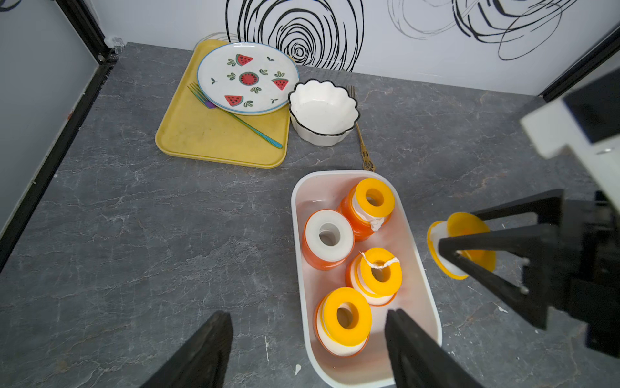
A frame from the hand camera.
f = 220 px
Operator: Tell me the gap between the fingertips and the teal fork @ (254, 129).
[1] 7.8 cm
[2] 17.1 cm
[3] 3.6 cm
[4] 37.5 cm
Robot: 4
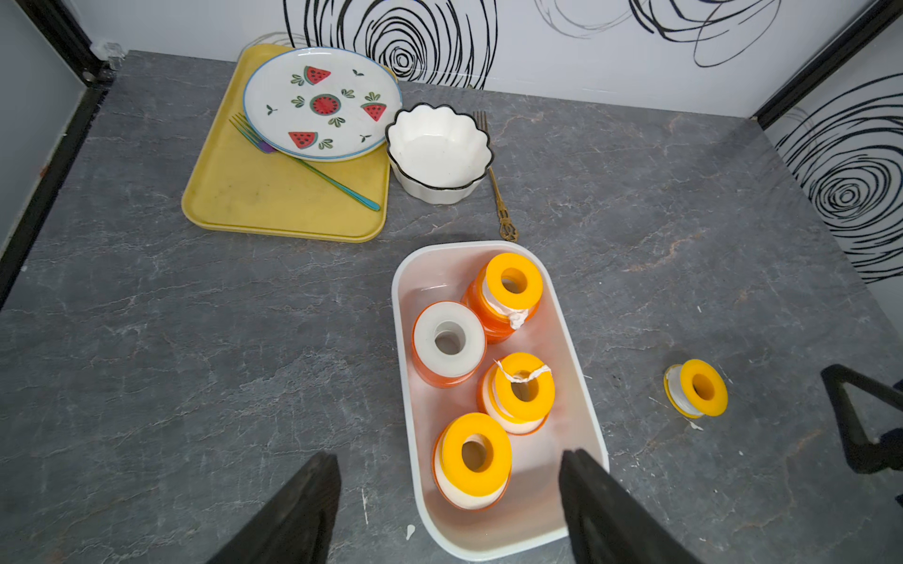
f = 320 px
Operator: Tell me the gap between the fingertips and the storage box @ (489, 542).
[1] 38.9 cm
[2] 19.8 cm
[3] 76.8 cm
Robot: 2
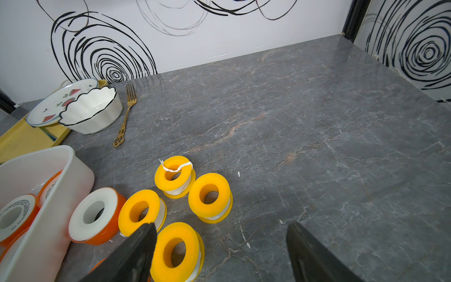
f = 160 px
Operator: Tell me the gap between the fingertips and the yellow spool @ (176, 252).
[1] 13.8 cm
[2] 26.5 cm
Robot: 1
